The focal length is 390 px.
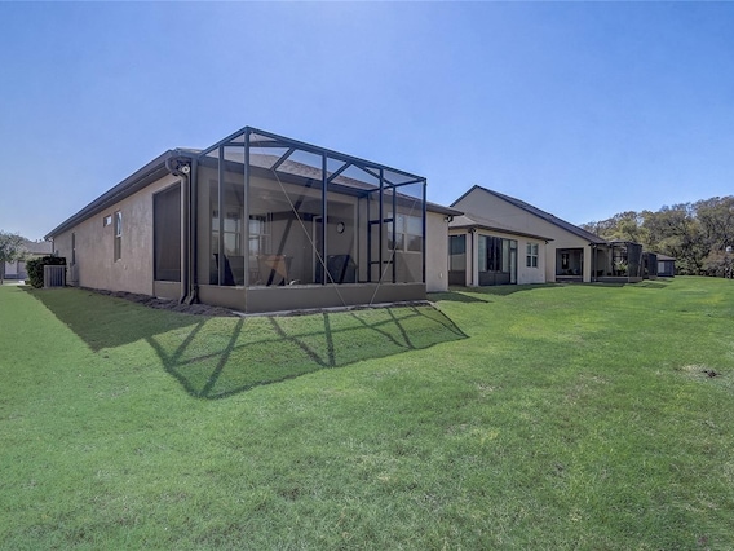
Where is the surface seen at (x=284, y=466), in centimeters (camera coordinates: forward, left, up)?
(240, 50, -117)

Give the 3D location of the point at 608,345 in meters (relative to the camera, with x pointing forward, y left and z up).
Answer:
(5.85, -3.70, -1.08)

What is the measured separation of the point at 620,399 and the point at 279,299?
201 inches

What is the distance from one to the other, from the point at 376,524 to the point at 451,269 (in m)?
16.4

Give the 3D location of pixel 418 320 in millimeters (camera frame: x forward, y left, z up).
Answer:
(7269, -964, -838)

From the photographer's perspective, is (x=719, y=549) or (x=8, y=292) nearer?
(x=719, y=549)

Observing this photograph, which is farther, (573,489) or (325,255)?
(325,255)

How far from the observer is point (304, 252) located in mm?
11099

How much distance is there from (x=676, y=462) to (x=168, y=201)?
32.3ft

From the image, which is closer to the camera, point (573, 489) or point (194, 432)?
point (573, 489)

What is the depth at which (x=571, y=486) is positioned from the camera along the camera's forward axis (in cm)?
224

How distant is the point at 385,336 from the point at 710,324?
7463 mm

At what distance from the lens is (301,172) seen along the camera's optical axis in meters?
9.55

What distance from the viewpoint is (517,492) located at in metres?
2.18

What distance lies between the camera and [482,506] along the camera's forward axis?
2052 millimetres

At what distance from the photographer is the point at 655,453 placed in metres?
2.66

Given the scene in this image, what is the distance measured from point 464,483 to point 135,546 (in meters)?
1.68

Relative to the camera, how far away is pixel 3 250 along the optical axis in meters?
36.3

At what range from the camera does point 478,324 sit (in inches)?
294

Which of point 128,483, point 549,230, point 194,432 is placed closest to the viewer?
point 128,483

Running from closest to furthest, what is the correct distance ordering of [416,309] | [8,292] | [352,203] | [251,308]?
1. [251,308]
2. [416,309]
3. [352,203]
4. [8,292]

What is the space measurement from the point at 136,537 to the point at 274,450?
0.91 m

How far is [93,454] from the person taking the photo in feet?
8.30
